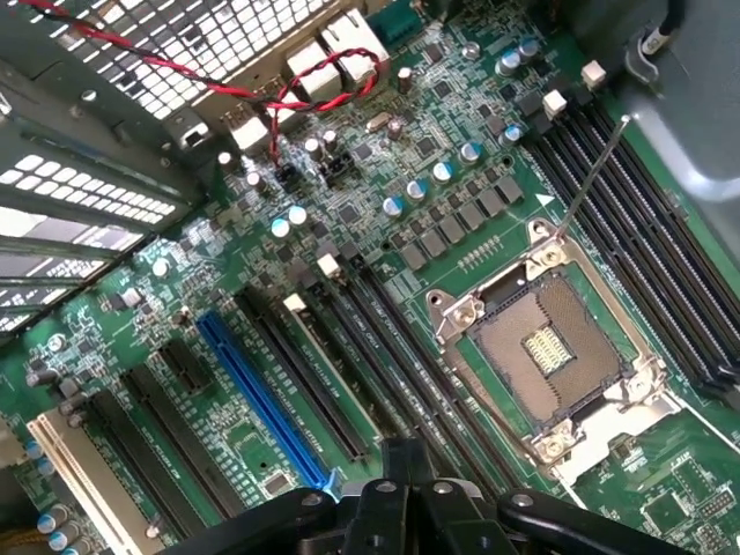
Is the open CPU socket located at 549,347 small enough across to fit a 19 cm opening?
yes

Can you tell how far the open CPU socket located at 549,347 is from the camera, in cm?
20.3

